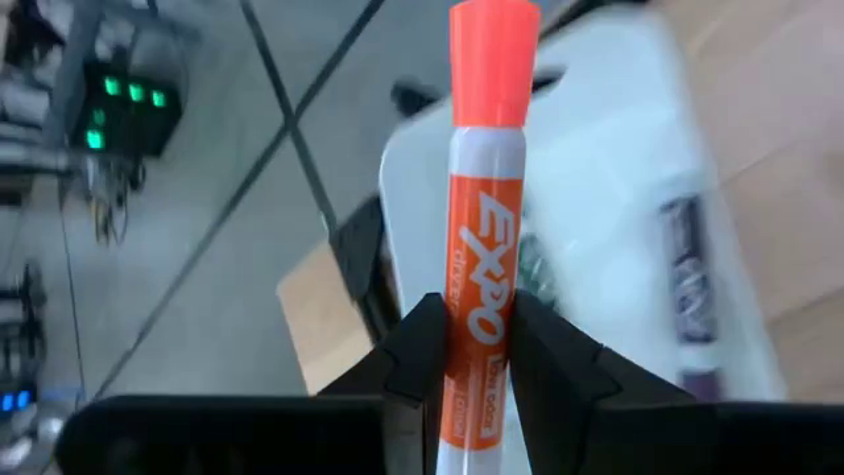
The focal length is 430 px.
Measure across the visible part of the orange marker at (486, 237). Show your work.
True span ≈ 1.5 cm
Endpoints: (447, 236), (517, 238)
Span in pixels = √((517 - 447)² + (238 - 236)²) = 70 px
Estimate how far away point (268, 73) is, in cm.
219.2
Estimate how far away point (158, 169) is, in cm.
302.9
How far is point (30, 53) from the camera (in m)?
2.88
